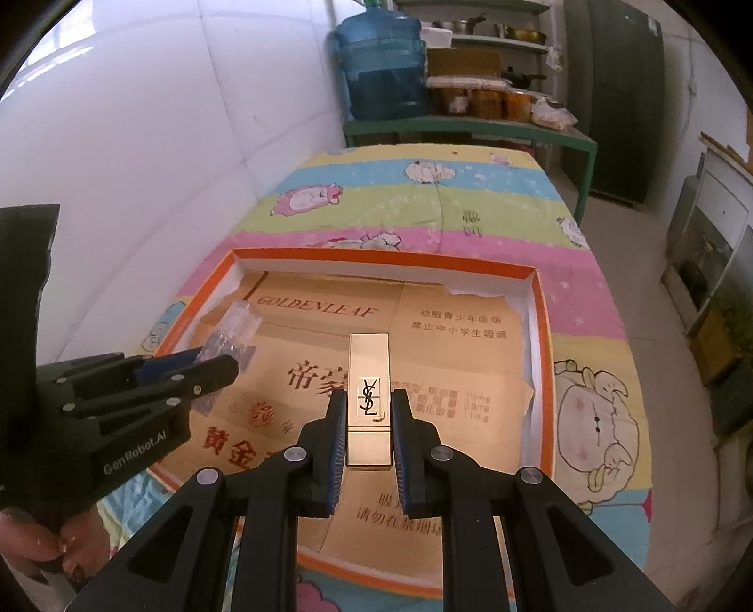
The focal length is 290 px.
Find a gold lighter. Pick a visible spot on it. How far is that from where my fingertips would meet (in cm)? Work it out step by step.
Where the fingertips would meet: pixel (373, 402), depth: about 12.9 cm
Gold lighter: pixel (370, 445), depth: about 10.1 cm
Ahead = object depth - fingertip depth = 10.1 - 12.9 = -2.8 cm
Right of the fingertips: about -0.1 cm
Down from the fingertips: about 0.9 cm
Distance = sqrt(ahead^2 + right^2 + down^2) = sqrt((-2.8)^2 + (-0.1)^2 + 0.9^2) = 2.9 cm
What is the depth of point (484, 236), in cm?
29.3
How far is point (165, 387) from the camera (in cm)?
10.4
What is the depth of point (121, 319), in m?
0.246
